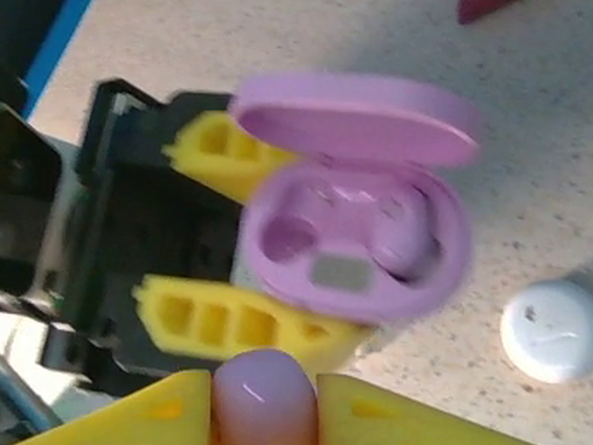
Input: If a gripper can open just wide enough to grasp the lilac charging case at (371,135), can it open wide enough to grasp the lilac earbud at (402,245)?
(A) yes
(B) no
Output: (A) yes
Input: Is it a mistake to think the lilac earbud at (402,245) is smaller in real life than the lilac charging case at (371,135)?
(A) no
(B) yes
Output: (A) no
